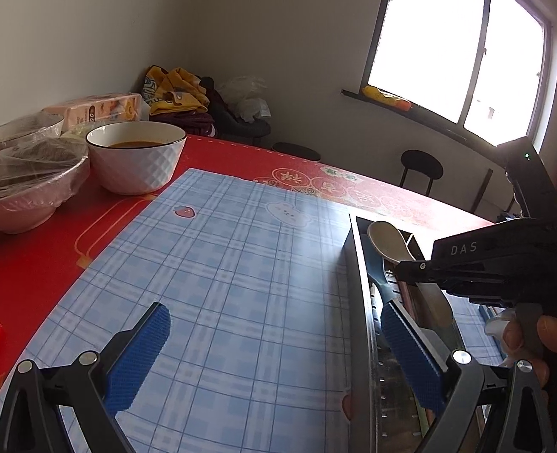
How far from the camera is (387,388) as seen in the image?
16.0 cm

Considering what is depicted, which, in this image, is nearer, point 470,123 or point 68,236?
point 68,236

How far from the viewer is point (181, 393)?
131 millimetres

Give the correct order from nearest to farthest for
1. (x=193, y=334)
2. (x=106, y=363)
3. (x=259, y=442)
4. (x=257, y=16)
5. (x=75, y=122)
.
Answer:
1. (x=106, y=363)
2. (x=259, y=442)
3. (x=193, y=334)
4. (x=75, y=122)
5. (x=257, y=16)

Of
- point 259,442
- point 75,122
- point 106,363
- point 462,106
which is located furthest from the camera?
point 462,106

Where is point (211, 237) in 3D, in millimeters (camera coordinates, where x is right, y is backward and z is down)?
(-72, -274, 12)

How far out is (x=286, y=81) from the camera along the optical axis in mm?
1108

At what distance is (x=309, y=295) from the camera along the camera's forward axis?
0.765 feet

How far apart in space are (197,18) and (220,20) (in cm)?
11.2

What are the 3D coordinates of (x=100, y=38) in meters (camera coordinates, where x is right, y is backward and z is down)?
(-0.486, -0.453, -0.522)

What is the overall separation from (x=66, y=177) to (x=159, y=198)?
0.438 feet

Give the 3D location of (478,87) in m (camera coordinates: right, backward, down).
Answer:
(1.235, -1.084, -0.852)

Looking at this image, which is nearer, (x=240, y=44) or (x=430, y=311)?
(x=430, y=311)

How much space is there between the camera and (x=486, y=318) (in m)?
0.24

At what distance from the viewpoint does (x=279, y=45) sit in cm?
102.3

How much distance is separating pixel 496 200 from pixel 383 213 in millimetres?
1512

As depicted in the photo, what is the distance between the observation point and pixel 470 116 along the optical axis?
1185 millimetres

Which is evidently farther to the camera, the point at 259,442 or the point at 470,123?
the point at 470,123

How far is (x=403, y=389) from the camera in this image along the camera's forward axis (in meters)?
0.16

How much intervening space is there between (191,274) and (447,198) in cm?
155.2

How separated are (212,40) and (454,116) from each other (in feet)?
4.61

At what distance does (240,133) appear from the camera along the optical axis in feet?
3.18

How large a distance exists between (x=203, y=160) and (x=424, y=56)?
54.98 inches
